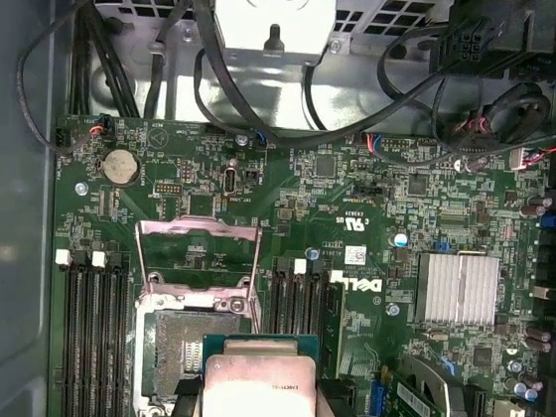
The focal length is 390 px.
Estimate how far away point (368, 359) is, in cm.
24.9
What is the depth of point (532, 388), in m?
0.25
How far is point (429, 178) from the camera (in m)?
0.24
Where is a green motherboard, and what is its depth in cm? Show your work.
Position in the image: (332, 208)
Edge pixels: (52, 279), (530, 293)
Apparent span = sqrt((530 - 52)**2 + (293 - 279)**2) = 478 px
Actual span ~ 30.1 cm
Distance = focal length * actual span / apparent span = 390 * 30.1 / 478 = 24.6 cm
